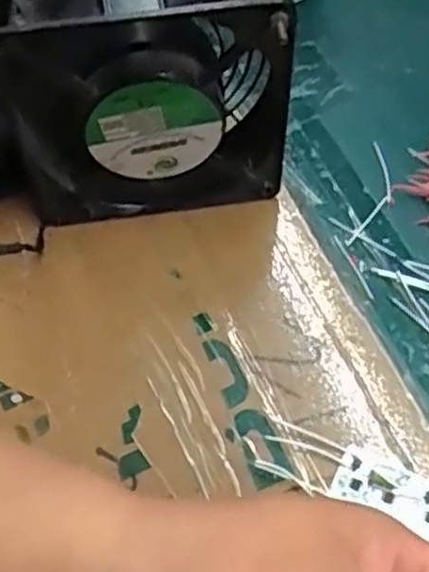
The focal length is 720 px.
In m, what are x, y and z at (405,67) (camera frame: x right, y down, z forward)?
(0.108, -0.121, 0.425)

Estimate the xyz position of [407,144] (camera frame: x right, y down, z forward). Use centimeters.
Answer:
(10.5, -7.5, 40.2)

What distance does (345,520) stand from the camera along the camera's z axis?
217 millimetres

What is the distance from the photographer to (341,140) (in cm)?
40.3

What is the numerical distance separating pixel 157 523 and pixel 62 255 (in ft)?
0.609

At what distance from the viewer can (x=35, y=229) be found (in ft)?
1.221

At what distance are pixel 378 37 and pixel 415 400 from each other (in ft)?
0.719

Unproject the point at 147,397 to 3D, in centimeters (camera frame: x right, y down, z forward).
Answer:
(-3.2, 5.3, 33.3)

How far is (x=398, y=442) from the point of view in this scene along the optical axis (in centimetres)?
32.1

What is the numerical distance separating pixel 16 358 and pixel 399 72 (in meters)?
0.264

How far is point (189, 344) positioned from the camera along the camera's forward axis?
1.134 feet

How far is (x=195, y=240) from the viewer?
371mm

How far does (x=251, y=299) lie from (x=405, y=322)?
7.6 cm

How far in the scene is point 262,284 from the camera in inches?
14.17

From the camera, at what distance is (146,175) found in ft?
1.147

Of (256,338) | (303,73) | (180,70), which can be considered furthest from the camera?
(303,73)

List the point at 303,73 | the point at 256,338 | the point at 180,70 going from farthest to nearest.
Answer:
the point at 303,73
the point at 256,338
the point at 180,70

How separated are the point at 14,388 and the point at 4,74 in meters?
0.136

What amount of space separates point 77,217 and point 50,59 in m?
0.101

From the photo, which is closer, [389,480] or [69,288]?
[389,480]

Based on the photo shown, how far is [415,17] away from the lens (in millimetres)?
437

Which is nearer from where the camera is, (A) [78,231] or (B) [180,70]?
(B) [180,70]
